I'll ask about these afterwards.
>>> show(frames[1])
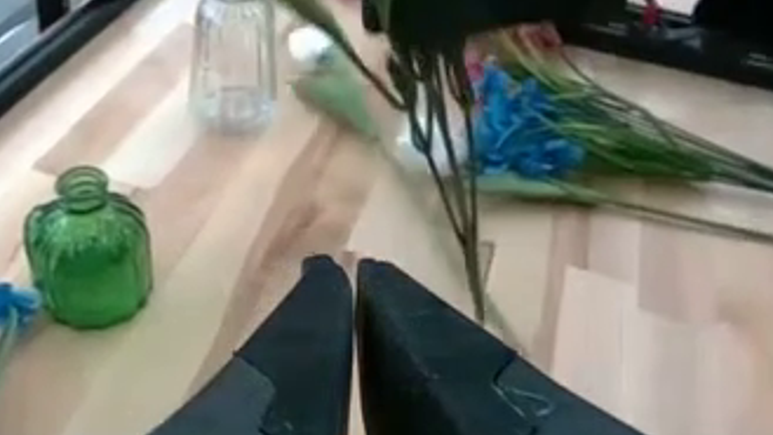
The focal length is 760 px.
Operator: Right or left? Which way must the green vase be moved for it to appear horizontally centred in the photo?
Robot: right
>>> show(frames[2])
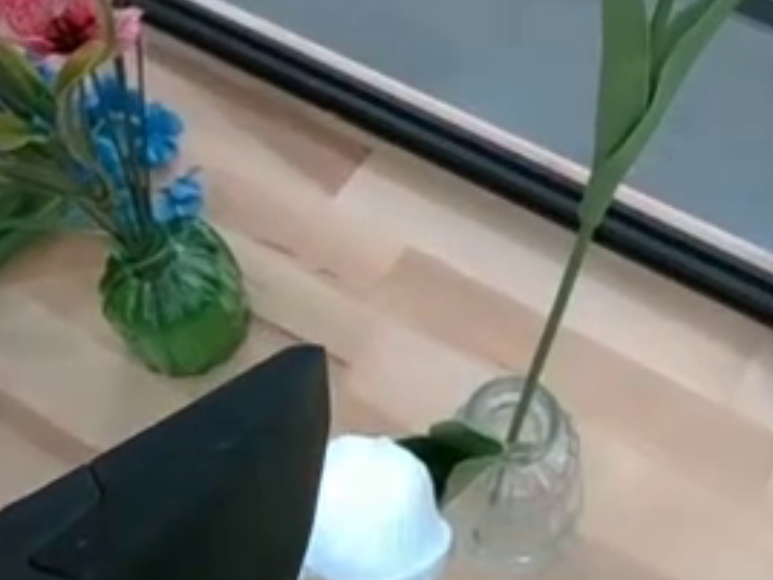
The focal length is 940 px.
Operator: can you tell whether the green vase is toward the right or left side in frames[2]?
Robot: left
